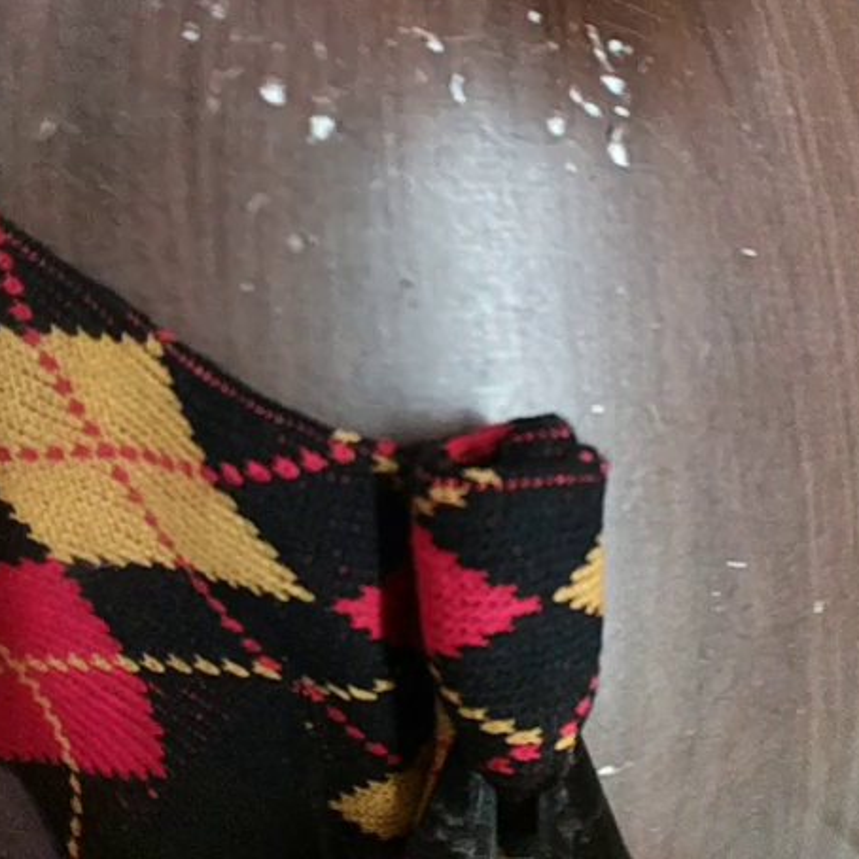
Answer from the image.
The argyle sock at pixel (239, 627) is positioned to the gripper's left.
